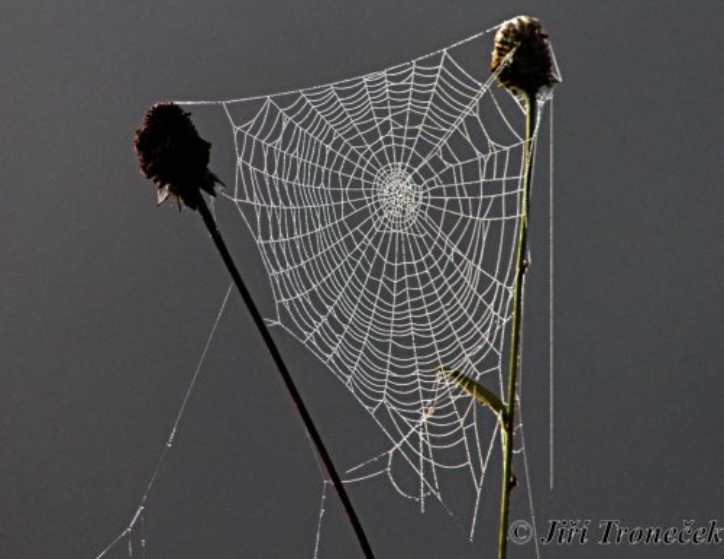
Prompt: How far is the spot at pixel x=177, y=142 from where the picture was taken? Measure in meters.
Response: Estimated at 0.329 meters.

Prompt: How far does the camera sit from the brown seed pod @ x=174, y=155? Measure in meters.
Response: Looks like 0.328 meters.

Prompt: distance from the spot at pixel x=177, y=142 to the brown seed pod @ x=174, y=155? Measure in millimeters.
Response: ~3 millimeters

